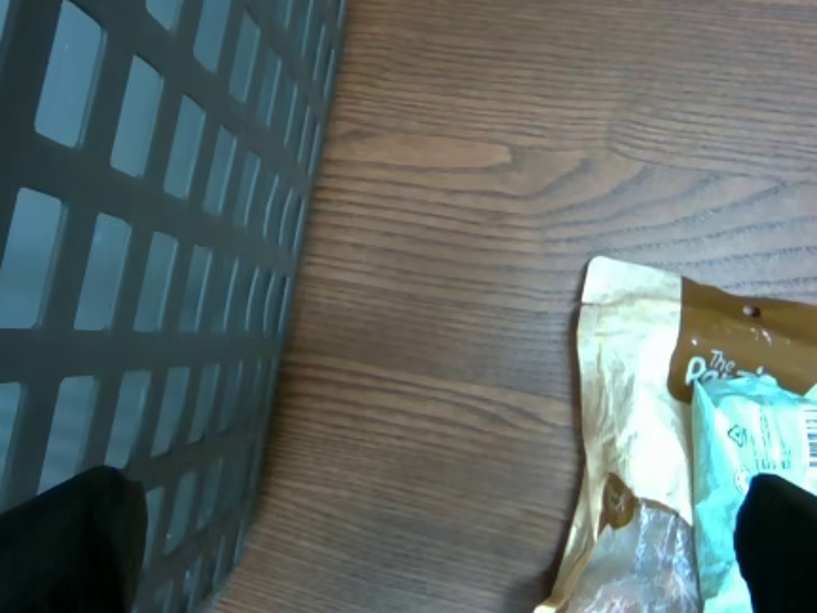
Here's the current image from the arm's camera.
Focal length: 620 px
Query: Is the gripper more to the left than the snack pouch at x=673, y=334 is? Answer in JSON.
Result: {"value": true}
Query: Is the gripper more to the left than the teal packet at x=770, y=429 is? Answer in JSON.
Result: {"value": true}
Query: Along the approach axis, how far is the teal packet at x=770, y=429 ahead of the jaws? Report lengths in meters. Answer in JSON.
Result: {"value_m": 0.125}
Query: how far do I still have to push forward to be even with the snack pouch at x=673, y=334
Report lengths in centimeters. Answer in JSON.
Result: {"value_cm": 16.4}
